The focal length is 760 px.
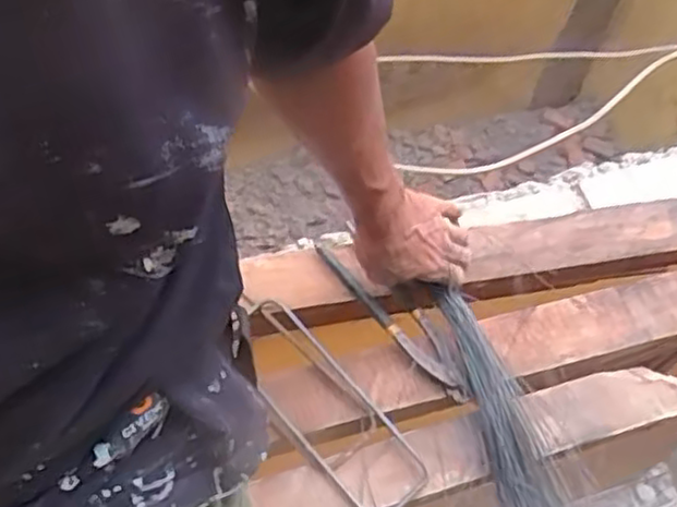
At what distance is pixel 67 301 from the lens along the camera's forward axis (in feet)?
0.91

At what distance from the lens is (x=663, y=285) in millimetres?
826

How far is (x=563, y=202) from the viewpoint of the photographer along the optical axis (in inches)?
49.39

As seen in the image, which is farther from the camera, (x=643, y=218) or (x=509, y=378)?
(x=643, y=218)

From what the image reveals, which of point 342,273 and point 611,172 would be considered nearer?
point 342,273

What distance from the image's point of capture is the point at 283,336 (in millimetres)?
751

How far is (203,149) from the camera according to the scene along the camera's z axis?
0.25m

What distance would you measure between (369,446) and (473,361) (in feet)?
0.42

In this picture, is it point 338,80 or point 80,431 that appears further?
point 338,80

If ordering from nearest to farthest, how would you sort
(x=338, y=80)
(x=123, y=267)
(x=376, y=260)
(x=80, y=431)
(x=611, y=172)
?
(x=123, y=267) < (x=80, y=431) < (x=338, y=80) < (x=376, y=260) < (x=611, y=172)

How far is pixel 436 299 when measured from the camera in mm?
758

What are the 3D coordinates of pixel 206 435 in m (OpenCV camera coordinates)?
(-0.078, 0.109, 0.446)

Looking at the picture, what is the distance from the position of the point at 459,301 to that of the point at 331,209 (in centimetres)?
16.6

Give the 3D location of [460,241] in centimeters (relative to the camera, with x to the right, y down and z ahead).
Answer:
(11.8, -1.0, 73.9)

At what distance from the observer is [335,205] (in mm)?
798

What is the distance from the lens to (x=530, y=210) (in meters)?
1.24

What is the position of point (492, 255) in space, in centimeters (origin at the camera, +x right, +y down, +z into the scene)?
(16.3, 0.4, 81.0)

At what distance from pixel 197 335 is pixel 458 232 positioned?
0.40m

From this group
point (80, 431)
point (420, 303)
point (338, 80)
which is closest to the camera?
point (80, 431)

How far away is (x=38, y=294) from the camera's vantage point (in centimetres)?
26.9

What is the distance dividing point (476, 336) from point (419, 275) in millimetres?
88

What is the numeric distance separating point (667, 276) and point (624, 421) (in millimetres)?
179

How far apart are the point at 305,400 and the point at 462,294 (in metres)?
0.19
